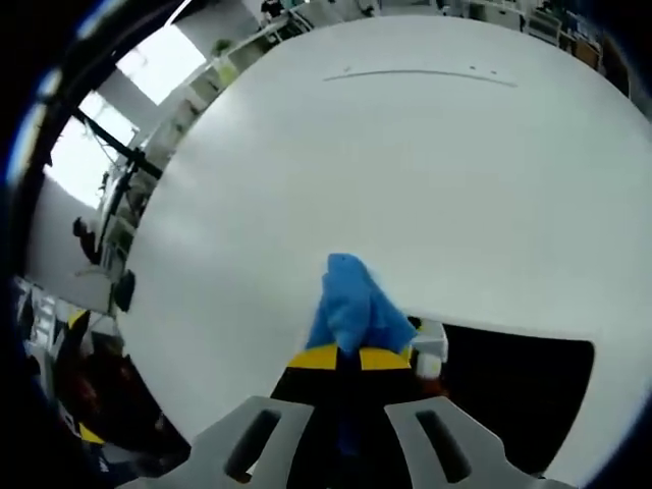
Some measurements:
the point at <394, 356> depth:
4 inches
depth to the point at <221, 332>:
7 inches
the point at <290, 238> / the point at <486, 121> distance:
9 inches
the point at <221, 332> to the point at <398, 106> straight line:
12 inches
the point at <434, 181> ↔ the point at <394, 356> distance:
5 inches
